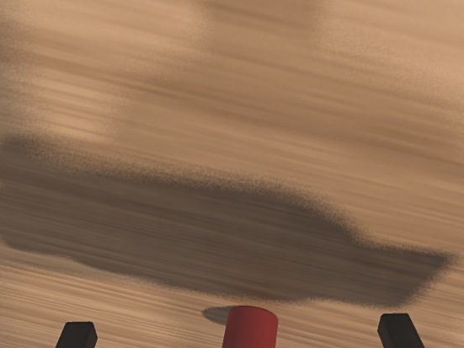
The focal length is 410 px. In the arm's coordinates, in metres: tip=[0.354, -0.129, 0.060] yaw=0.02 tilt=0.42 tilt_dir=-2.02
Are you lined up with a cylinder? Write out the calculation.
Cylinder: at (248, 344)
Going straight down, the gripper lands at: (246, 272)
Error right in the image ≈ 0.003 m
Error up in the image ≈ -0.025 m
Image right, in the arm's axes = (cos(yaw), sin(yaw)) = (cos(0.02), sin(0.02)) = (1.000, 0.020)
Image up, in the arm's axes = (-sin(yaw), cos(yaw)) = (-0.020, 1.000)
Move = error right · image right + error up · image up = 0.003 · (1.000, 0.020) + (-0.025) · (-0.020, 1.000) = (0.004, -0.025) m
New position = tip + move = (0.354, -0.129) + (0.004, -0.025) = (0.358, -0.154) m
Length of the move = √(0.004² + (-0.025)²) = 0.025 m
Lined up (within 0.02 m)? 0.025 ≥ 0.02, so no
